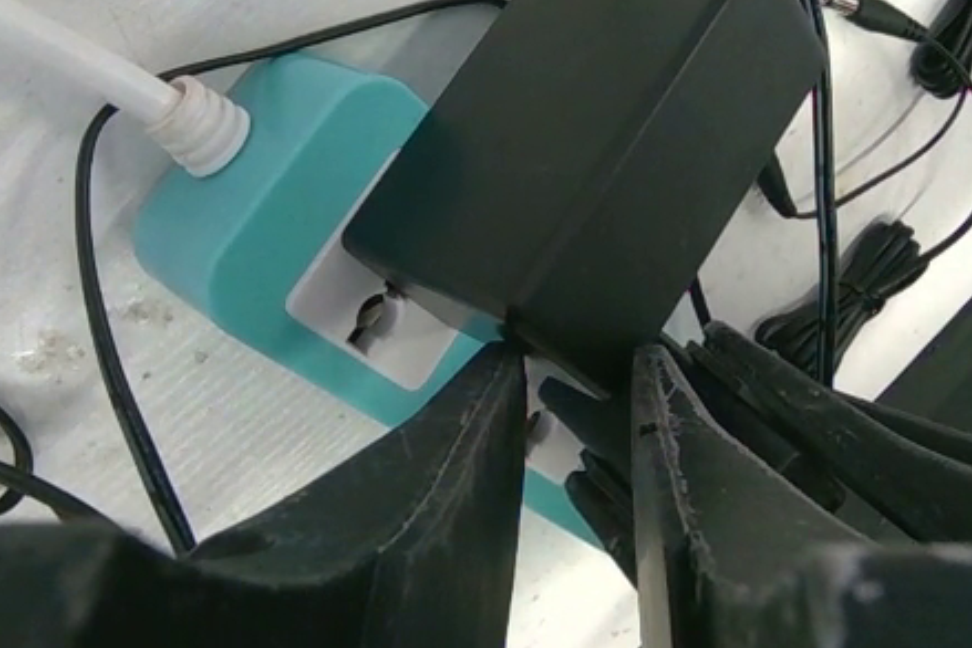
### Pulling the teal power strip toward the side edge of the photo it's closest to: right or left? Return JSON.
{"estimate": "left"}

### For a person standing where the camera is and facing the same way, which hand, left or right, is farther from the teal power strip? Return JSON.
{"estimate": "right"}

